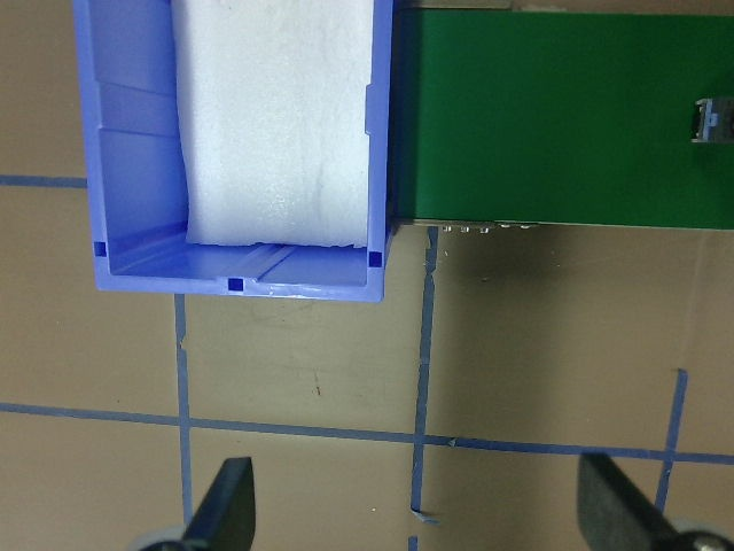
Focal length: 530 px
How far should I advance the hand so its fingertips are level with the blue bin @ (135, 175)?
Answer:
24.6 cm
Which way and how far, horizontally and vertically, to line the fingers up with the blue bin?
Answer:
left by 18.8 cm, then up by 10.6 cm
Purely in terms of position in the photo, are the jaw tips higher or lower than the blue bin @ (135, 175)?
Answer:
lower
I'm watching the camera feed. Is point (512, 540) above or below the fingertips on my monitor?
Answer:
below
